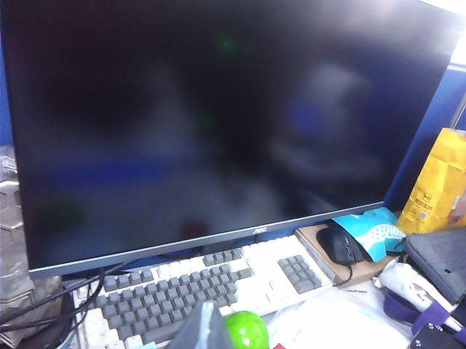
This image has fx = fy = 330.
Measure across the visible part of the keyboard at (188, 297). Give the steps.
Actual size ≈ 43.3 cm
Edge pixels: (80, 325), (317, 265)
Size in the image = √((317 − 80)² + (325 − 265)²) = 244 px
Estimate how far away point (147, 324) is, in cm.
48.3
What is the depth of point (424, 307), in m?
0.608
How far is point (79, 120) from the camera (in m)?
0.295
